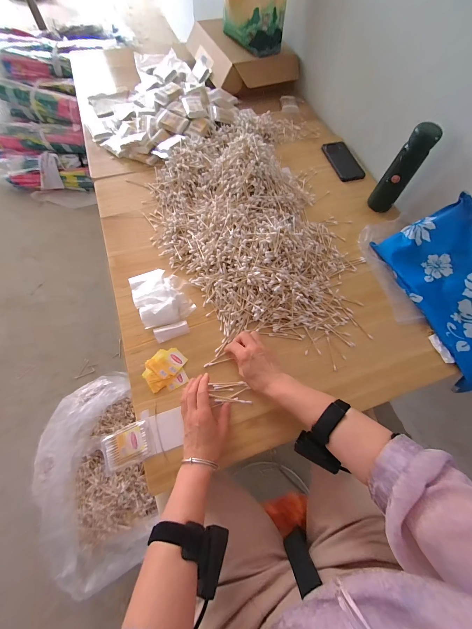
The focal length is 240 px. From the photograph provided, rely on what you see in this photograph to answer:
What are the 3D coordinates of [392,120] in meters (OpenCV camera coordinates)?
(0.374, -0.463, 0.583)

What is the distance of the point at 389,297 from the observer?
508 mm

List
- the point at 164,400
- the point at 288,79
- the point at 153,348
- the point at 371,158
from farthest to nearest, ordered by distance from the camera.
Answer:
the point at 288,79
the point at 371,158
the point at 153,348
the point at 164,400

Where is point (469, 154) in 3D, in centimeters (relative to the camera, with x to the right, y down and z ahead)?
(43.0, -29.5, 44.9)

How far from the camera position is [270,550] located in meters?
0.382

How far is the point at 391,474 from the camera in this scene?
0.896ft

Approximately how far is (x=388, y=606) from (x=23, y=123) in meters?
1.824

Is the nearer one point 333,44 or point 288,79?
point 333,44

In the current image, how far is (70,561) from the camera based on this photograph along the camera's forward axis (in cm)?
62.1

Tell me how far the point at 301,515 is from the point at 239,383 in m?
0.256

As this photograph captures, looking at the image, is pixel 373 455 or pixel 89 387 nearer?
pixel 373 455

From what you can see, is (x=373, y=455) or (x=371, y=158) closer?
(x=373, y=455)

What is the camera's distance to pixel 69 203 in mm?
1266

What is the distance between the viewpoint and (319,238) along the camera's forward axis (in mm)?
576

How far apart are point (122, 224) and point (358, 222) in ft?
1.886

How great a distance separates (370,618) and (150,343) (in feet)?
1.484

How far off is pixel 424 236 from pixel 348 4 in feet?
2.088

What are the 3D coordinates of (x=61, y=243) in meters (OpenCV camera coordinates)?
(-0.871, -0.356, 1.219)

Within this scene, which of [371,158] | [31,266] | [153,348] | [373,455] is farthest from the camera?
[31,266]

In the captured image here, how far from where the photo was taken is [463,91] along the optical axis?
1.444 feet

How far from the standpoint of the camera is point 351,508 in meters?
0.386

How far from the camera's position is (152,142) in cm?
64.4

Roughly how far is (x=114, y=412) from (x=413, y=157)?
1.005m
